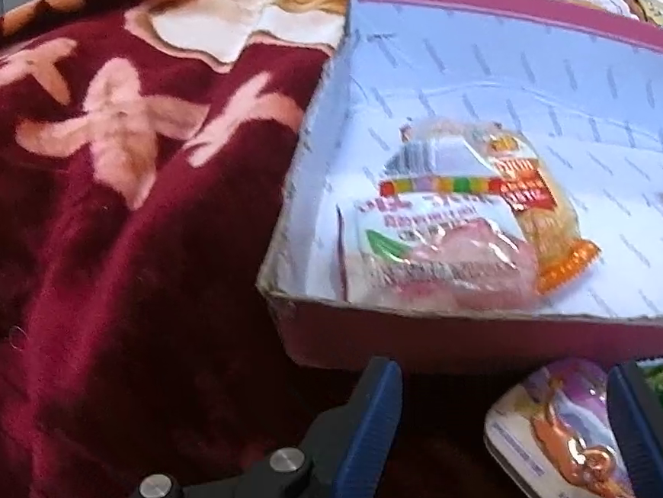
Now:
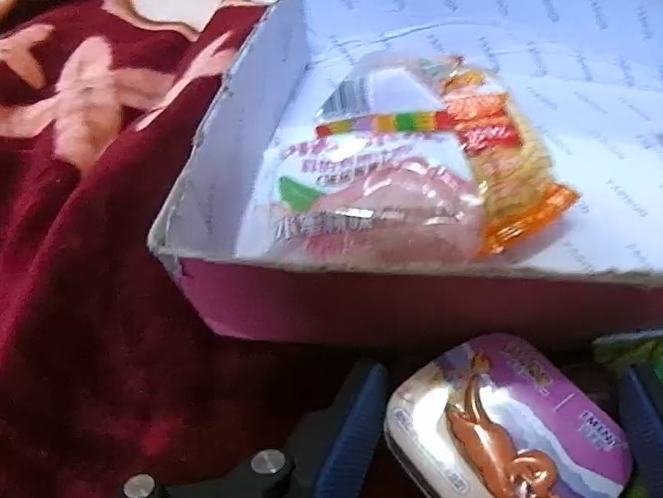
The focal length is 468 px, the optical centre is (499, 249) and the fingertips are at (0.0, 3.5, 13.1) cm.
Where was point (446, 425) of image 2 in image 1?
[530, 430]
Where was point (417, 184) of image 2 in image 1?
[484, 242]
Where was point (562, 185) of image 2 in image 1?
[585, 241]
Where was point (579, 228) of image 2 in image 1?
[598, 276]
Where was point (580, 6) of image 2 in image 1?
[597, 77]
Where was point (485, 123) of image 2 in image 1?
[524, 186]
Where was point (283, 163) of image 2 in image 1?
[364, 216]
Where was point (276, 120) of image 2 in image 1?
[327, 166]
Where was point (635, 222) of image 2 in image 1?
[642, 271]
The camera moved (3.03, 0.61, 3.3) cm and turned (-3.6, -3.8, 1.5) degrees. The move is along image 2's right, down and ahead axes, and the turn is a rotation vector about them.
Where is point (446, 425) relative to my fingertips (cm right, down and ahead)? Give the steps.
Same point in image 1: (530, 430)
Lens distortion: small
With the camera's turn undone = (530, 430) rotated by (3.6, 3.8, -1.5) degrees = (565, 397)
Disparity in x = 565 − 446 = 119 px
Pixels from centre = 565 − 499 = 66 px
Depth = (focal length × move right − pixels from centre × move ahead) ÷ disparity = (468 × 3.03 − 66 × 3.3) ÷ 119 = (1418.04 − 217.8) ÷ 119 = 1200.24 ÷ 119 = 10.1 cm
Right of the camera ≈ -1.2 cm
Down from the camera ≈ 4.0 cm
Offset = (right, down, depth) − fingertips = (-1.2, 4.0, 10.1) − (0.0, 3.5, 13.1) = (-1.2, 0.5, -3.0) cm
Between the fingers? maybe
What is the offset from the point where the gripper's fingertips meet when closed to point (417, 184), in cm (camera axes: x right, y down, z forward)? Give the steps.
Same point in image 1: (484, 242)
Lens distortion: small
With the camera's turn undone = (484, 242) rotated by (3.6, 3.8, -1.5) degrees = (514, 213)
Disparity in x = 514 − 417 = 97 px
Pixels from centre = 514 − 499 = 15 px
Depth = (focal length × move right − pixels from centre × move ahead) ÷ disparity = (468 × 3.03 − 15 × 3.3) ÷ 97 = (1418.04 − 49.5) ÷ 97 = 1368.54 ÷ 97 = 14.1 cm
Right of the camera = (x − centre x) × depth ÷ focal length = (417 − 499) × 14.1 ÷ 468 = -2.5 cm
Down from the camera = (y − centre y) × depth ÷ focal length = (184 − 249) × 14.1 ÷ 468 = -2.0 cm
Offset = (right, down, depth) − fingertips = (-2.5, -2.0, 14.1) − (0.0, 3.5, 13.1) = (-2.5, -5.5, 1.0) cm
Between the fingers? no
